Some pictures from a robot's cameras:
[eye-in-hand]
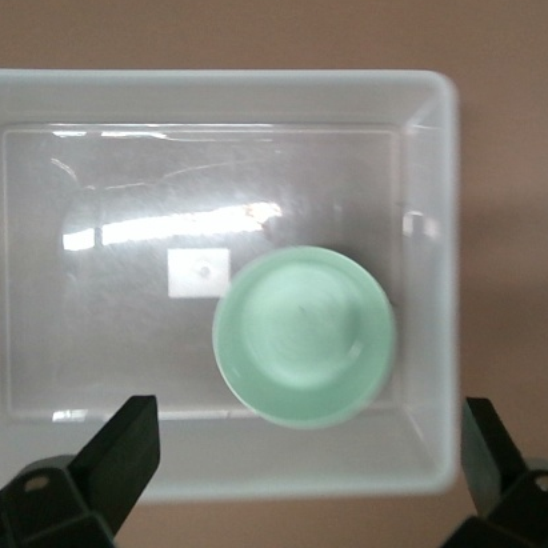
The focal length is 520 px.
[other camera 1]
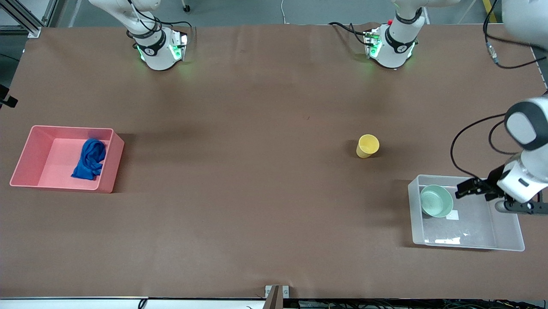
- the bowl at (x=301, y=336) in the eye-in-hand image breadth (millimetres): 129
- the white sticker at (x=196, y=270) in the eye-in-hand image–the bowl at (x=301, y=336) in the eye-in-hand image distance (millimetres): 93
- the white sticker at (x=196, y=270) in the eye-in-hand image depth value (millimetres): 385
